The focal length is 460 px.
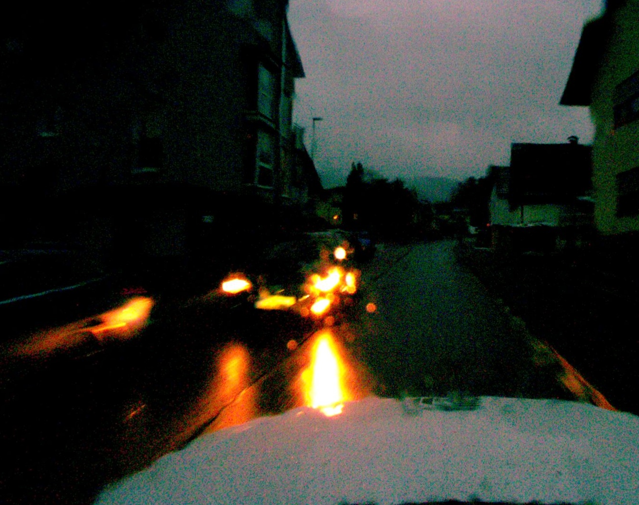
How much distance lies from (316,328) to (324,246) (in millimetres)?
2575

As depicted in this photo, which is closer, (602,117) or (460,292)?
(460,292)

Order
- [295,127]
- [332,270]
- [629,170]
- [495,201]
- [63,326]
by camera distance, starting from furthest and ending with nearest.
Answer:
[495,201] → [295,127] → [629,170] → [332,270] → [63,326]

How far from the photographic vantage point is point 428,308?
824 centimetres

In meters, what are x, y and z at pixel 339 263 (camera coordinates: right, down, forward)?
(0.40, 0.19, 8.31)

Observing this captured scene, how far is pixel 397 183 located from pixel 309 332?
198 ft

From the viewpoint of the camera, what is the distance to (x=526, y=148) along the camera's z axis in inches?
1495

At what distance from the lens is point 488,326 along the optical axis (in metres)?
6.57

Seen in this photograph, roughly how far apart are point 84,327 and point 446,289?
7.61 m

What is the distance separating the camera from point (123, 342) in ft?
18.6

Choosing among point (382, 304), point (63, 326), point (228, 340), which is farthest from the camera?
point (382, 304)

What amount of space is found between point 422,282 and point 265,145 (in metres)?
11.2

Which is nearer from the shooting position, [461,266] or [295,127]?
[461,266]

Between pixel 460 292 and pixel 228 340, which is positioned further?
pixel 460 292

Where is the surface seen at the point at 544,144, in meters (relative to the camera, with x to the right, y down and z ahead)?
(20.10, -9.53, 37.71)

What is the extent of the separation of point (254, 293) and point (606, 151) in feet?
41.2

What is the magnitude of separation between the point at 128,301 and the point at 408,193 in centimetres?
6226

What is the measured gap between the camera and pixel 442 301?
355 inches

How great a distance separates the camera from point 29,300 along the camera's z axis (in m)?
4.47

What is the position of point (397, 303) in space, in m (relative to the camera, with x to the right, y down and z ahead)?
(1.57, 1.00, 9.14)

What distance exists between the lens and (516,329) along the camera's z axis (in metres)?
6.35

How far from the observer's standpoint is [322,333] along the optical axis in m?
7.00

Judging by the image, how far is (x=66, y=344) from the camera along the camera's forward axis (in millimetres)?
4787
